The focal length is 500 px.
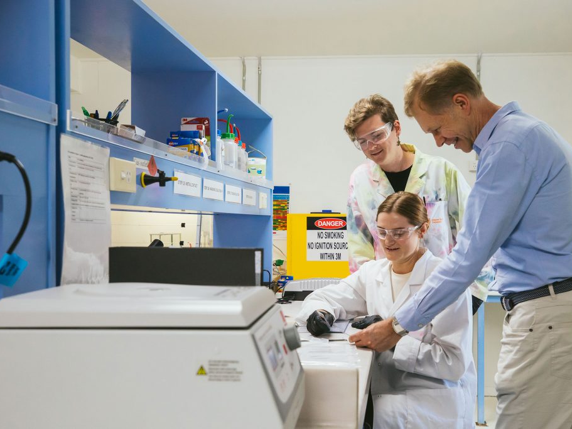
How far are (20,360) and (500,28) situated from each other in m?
3.73

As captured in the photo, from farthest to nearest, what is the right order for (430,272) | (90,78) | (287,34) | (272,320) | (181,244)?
(90,78), (287,34), (181,244), (430,272), (272,320)

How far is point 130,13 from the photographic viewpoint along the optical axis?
140 cm

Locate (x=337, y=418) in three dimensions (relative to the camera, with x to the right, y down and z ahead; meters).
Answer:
(0.10, 0.41, 1.01)

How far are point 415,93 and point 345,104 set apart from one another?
8.94ft

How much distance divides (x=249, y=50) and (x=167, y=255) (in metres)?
3.37

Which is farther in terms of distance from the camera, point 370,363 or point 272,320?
point 370,363

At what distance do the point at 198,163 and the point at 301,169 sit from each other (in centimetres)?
249

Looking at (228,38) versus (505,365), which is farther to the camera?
(228,38)

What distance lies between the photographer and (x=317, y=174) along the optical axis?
14.0ft

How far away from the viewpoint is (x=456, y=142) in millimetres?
1617

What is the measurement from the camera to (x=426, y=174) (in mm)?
2212

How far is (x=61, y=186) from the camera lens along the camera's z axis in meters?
1.06

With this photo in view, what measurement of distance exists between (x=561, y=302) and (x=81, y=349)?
123 cm

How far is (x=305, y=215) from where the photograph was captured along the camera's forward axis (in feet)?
10.8

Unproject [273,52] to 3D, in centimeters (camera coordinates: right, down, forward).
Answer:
(-10, -134, 415)

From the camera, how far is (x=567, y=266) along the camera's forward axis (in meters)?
1.36

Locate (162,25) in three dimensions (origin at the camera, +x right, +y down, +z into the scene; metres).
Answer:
(-0.37, -0.57, 1.53)

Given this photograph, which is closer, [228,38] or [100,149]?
[100,149]

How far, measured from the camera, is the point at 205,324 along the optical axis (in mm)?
685

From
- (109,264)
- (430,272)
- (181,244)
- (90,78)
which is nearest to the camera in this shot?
(109,264)

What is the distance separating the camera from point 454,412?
66.3 inches

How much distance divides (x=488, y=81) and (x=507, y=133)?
3020mm
